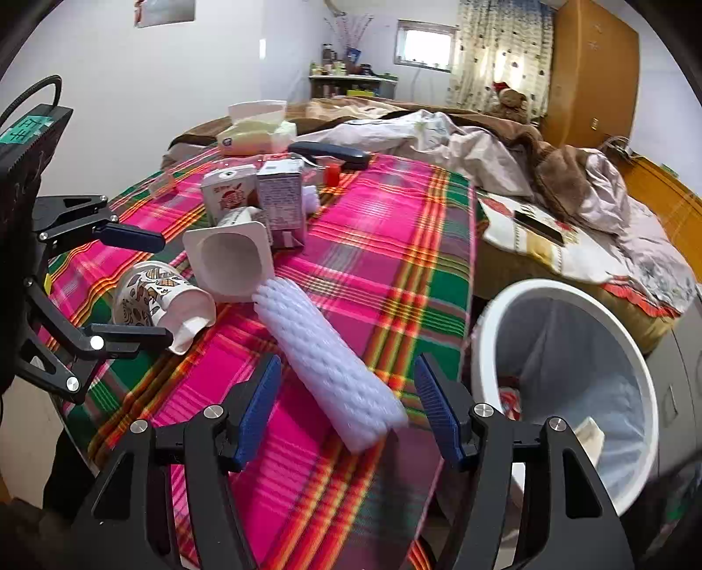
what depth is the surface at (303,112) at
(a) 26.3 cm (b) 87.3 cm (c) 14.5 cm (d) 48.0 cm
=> b
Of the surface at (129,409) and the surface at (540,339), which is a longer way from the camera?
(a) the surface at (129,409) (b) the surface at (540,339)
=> b
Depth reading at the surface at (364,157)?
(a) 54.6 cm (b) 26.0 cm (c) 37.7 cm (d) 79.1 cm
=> c
